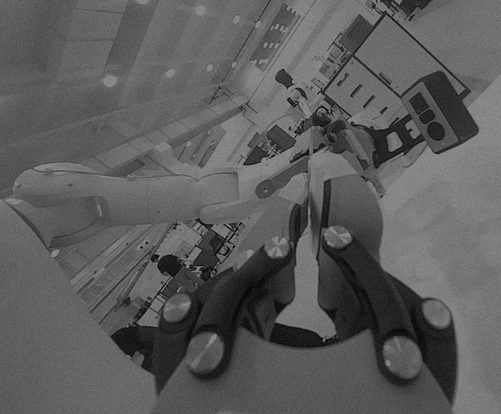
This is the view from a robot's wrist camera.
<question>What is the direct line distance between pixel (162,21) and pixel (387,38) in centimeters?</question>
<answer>358 cm</answer>
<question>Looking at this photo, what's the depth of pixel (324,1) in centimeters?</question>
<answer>475 cm</answer>
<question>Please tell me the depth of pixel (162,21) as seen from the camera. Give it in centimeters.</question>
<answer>382 cm</answer>
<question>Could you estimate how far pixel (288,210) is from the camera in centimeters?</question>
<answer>10 cm</answer>
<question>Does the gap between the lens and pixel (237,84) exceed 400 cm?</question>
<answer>Yes</answer>
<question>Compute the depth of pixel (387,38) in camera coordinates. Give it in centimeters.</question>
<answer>156 cm</answer>
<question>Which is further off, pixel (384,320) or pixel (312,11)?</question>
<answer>Pixel (312,11)</answer>
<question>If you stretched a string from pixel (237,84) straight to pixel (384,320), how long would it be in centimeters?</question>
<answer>623 cm</answer>
